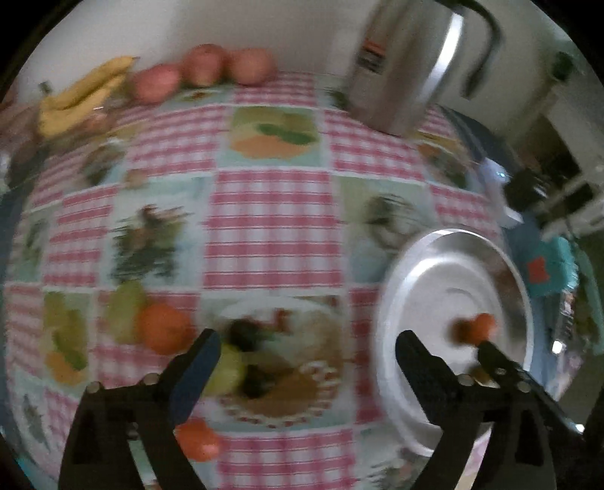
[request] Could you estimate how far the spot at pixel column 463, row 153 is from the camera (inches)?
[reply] 12 in or so.
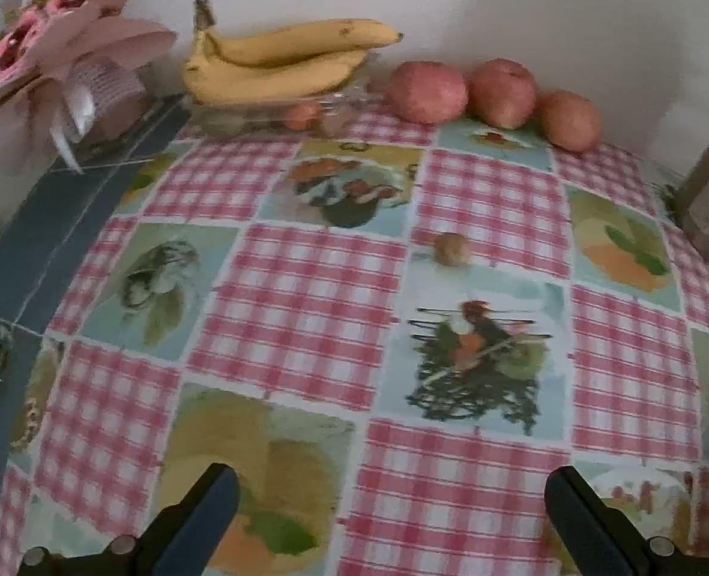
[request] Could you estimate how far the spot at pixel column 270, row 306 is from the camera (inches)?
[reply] 10 in or so.
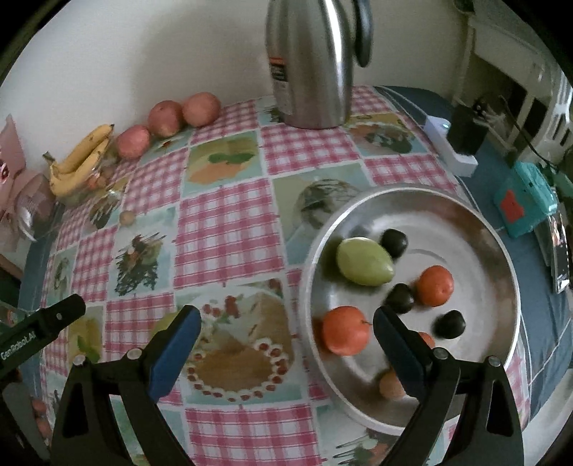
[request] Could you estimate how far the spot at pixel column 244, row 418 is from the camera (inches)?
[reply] 6 in or so.
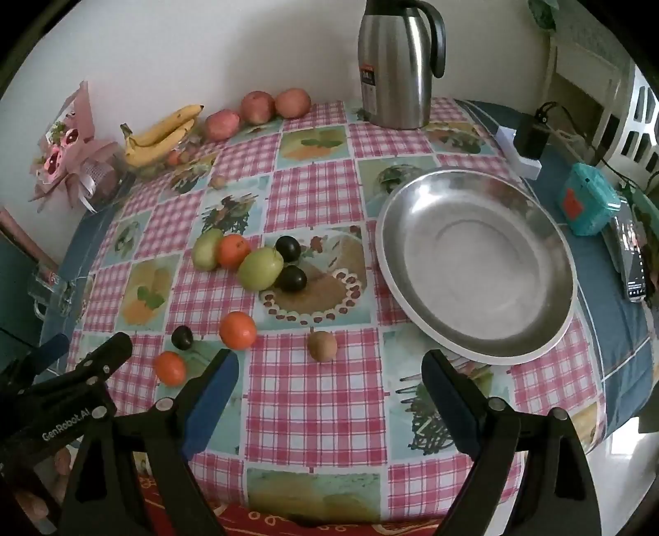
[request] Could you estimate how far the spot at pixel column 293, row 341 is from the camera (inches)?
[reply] 9 in or so.
